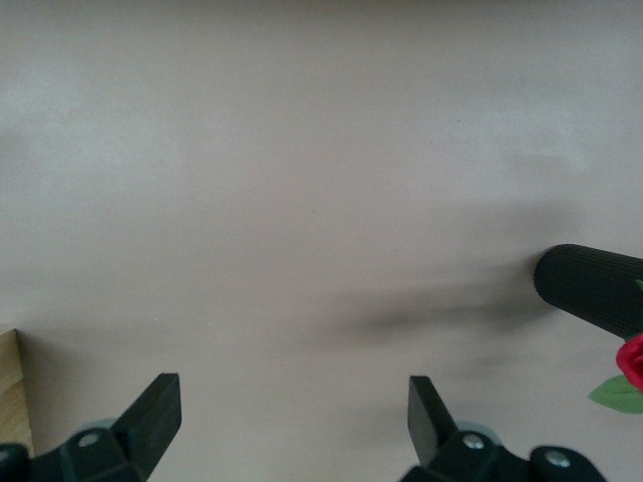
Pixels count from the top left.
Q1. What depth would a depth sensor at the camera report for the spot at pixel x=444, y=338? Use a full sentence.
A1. The depth of the spot at pixel x=444, y=338 is 58.3 cm.

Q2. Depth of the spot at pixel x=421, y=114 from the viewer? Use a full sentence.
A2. The picture puts the spot at pixel x=421, y=114 at a depth of 53.2 cm.

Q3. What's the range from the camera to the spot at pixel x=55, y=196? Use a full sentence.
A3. The distance between the lens and the spot at pixel x=55, y=196 is 51.9 cm.

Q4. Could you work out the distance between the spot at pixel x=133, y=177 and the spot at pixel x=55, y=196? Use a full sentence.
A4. The segment joining the spot at pixel x=133, y=177 and the spot at pixel x=55, y=196 has a length of 10.7 cm.

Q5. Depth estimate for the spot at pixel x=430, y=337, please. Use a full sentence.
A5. Relative to the camera, the spot at pixel x=430, y=337 sits at a depth of 58.2 cm.

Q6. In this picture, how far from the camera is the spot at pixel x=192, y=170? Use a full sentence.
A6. Measured from the camera, the spot at pixel x=192, y=170 is 52.5 cm away.

